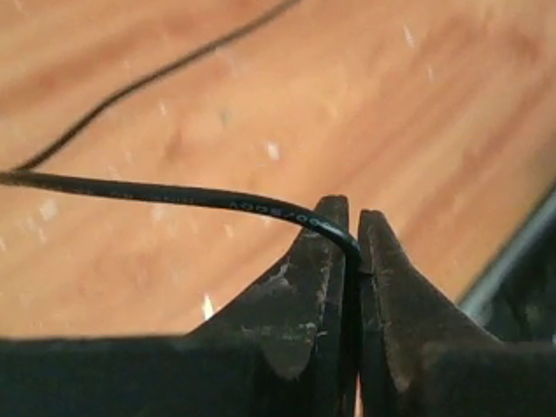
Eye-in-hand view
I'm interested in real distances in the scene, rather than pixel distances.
the spot at x=148, y=88 → the spot at x=439, y=219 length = 9.3 inches
the spot at x=420, y=11 z-depth = 20.3 inches
depth order the spot at x=439, y=219 vs the spot at x=155, y=289 - farther = the spot at x=439, y=219
sensor-to-spot at x=148, y=88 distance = 15.3 inches
camera depth of the spot at x=162, y=35 = 15.6 inches
depth of the spot at x=121, y=260 = 14.6 inches
the spot at x=399, y=186 distance to camera = 19.1 inches
